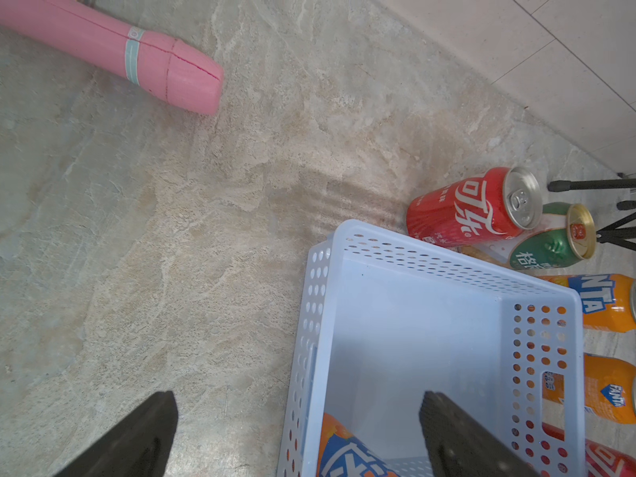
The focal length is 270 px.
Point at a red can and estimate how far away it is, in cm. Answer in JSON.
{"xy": [483, 209], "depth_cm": 23.4}
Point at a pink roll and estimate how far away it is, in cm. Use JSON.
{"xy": [147, 57], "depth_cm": 19.7}
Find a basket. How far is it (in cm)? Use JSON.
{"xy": [417, 318], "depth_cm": 31.4}
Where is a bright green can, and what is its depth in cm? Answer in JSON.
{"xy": [561, 242], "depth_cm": 25.6}
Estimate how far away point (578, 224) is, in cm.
26.2
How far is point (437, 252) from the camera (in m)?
0.23
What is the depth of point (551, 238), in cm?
26.0
